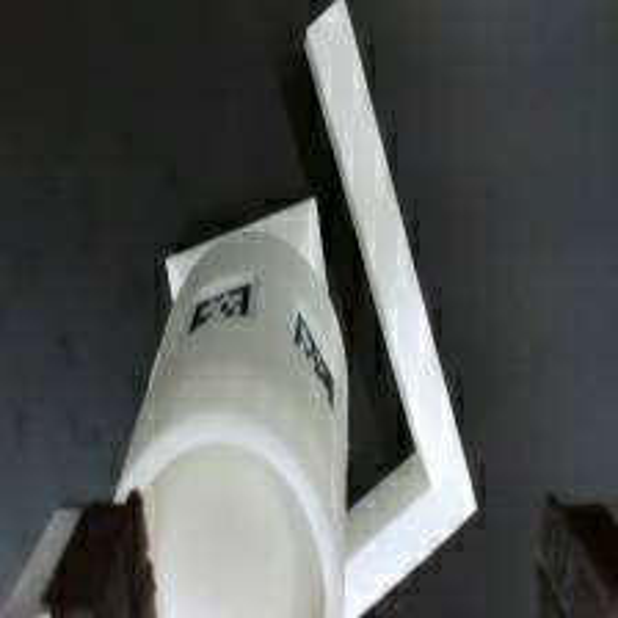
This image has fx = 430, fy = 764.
Prompt: So how far away from us is the spot at pixel <73, 304> in this picture, in mm? Tell me briefly.
Response: Looks like 248mm.

Prompt: distance from camera to the spot at pixel <555, 382>, in mm? Answer in a sentence.
Response: Its depth is about 272mm.

Prompt: In this picture, how far from the camera is the spot at pixel <486, 180>, in mm? Answer in a sentence.
Response: I'd estimate 257mm.

Prompt: How far is the spot at pixel <569, 70> from me, looking through this camera, in mm? Tell me briefly.
Response: 254mm from the camera.

Prompt: Camera-to-spot at pixel <373, 470> range, in mm? Tell me briefly.
Response: Depth: 269mm.

Prompt: Estimate the distance between the camera and the spot at pixel <304, 147>. Answer in mm. Tell me briefly.
Response: Approximately 248mm.

